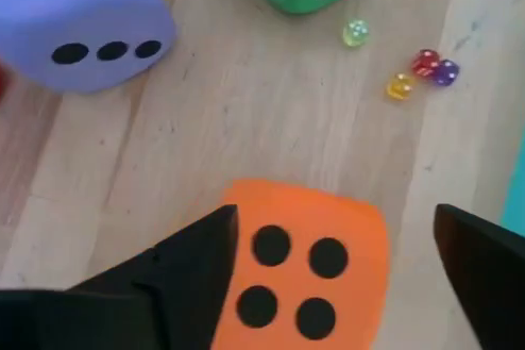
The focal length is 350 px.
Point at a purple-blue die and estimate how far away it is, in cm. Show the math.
Pixel: (445, 73)
Edge pixels: (438, 84), (453, 62)
Span in pixels = sqrt((453 - 438)^2 + (84 - 62)^2) = 27 px
True span: about 1.7 cm
Depth = focal length * true span / span in pixels = 350 * 1.7 / 27 = 22.0 cm
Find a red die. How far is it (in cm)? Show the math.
Pixel: (426, 61)
Edge pixels: (417, 75), (434, 51)
Span in pixels = sqrt((434 - 417)^2 + (75 - 51)^2) = 29 px
True span: about 1.9 cm
Depth = focal length * true span / span in pixels = 350 * 1.9 / 29 = 22.9 cm
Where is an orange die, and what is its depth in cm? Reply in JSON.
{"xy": [325, 270], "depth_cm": 15.4}
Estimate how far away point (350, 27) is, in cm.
23.2
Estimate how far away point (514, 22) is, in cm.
25.7
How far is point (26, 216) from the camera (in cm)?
21.2
